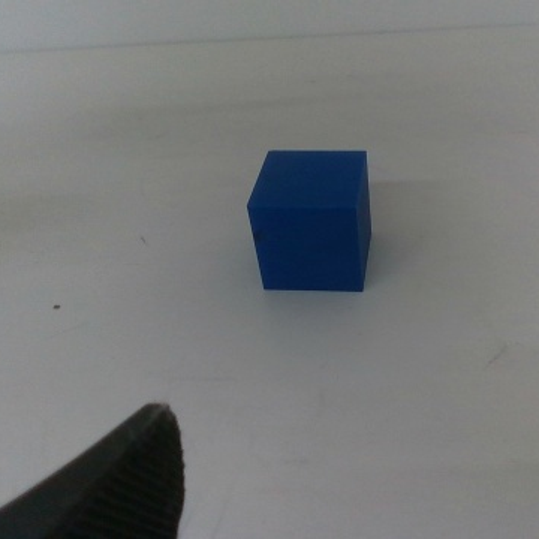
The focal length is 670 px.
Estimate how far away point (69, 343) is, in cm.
31.9
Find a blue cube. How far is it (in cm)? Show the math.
Location: (309, 220)
Edges: (309, 150), (309, 289)
Apparent span = 289 - 150 = 139 px
Actual span ≈ 7.0 cm
Depth = focal length × actual span / apparent span = 670 × 7.0 / 139 = 33.7 cm
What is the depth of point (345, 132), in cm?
46.6
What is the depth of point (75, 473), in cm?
9.0
